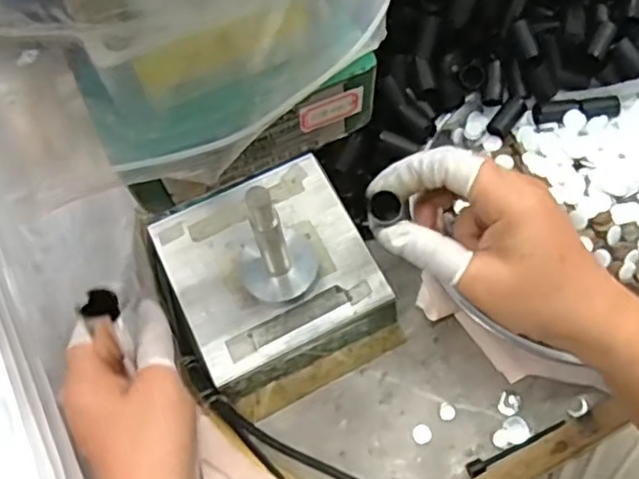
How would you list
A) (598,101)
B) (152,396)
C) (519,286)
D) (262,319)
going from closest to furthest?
1. (519,286)
2. (152,396)
3. (262,319)
4. (598,101)

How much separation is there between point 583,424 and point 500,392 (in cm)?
5.5

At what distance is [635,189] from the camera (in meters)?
0.429

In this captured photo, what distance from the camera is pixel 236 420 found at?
413 millimetres

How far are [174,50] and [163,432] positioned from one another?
0.208 meters

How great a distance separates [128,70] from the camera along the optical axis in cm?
19.9

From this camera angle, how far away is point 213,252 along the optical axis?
0.433 meters

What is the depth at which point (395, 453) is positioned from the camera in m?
0.415

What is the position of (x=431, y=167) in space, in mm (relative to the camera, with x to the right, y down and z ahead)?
(54, -34, 313)

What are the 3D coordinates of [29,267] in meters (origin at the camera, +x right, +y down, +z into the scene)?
(-0.172, 0.017, 0.401)

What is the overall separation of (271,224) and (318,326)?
0.082 meters

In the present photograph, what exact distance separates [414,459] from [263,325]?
128 mm

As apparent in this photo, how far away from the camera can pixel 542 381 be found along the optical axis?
425mm

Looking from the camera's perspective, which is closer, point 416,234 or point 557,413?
point 416,234

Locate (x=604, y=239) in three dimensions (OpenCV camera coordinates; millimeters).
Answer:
(183, 0, 412)

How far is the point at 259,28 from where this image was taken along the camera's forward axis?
20.8cm

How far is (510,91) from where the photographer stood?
0.473 metres

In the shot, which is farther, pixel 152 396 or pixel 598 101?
pixel 598 101

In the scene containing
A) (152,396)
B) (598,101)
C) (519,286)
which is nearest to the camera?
(519,286)

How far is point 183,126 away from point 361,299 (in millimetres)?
218

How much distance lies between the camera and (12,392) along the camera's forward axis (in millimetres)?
339

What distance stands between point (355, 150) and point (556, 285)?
0.708ft
